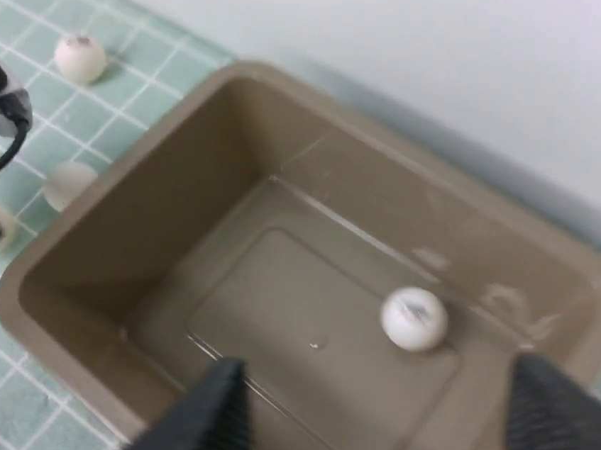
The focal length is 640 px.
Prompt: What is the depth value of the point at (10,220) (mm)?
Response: 546

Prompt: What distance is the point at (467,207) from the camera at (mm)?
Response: 379

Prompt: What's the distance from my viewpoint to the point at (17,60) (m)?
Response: 0.642

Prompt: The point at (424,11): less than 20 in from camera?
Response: Yes

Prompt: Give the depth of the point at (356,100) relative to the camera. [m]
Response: 0.510

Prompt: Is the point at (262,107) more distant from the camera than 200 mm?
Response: Yes

